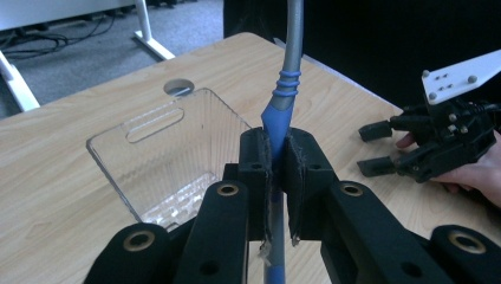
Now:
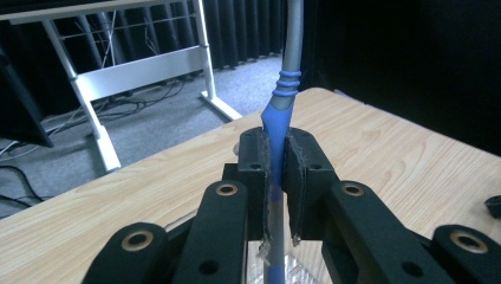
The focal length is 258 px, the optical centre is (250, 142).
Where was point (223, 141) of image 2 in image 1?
[154, 80]
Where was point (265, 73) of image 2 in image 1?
[206, 15]
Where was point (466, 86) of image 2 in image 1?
[382, 42]
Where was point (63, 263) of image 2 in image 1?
out of view
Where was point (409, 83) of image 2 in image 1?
[339, 35]
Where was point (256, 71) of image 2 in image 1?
[197, 12]
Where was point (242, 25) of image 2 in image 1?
out of view
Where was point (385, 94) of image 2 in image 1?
[319, 45]
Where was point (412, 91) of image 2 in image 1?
[341, 44]
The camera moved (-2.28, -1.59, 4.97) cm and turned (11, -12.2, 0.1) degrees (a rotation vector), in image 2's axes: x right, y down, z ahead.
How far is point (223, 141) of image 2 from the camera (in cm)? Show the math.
Same point in image 1: (154, 80)
Lens distortion: small
Corrected for the turn = (154, 80) rotated by (-11, 12.2, -0.1) degrees = (214, 133)
Disparity in x = 214 − 223 = -9 px, too small to triangulate
Depth by eye ≈ 41.7 cm
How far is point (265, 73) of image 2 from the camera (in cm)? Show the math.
Same point in image 1: (206, 15)
Lens distortion: small
Corrected for the turn = (206, 15) rotated by (-11, 12.2, -0.1) degrees = (262, 73)
Disparity in x = 262 − 265 = -3 px, too small to triangulate
Depth by eye ≈ 215.7 cm
